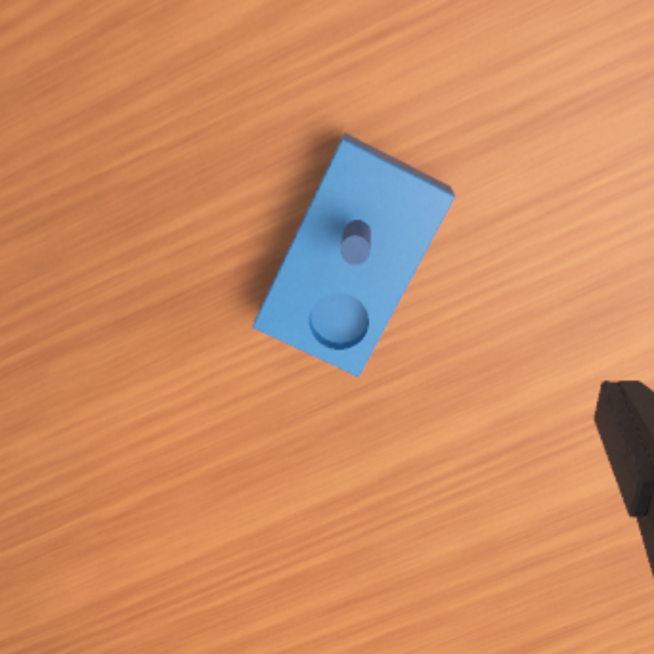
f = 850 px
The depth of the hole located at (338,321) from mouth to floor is 0.7 cm.
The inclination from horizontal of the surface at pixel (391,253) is 0 deg.
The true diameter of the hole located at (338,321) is 2.1 cm.
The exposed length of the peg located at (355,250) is 2.5 cm.
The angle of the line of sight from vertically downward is 19 deg.
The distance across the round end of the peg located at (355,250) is 0.9 cm.
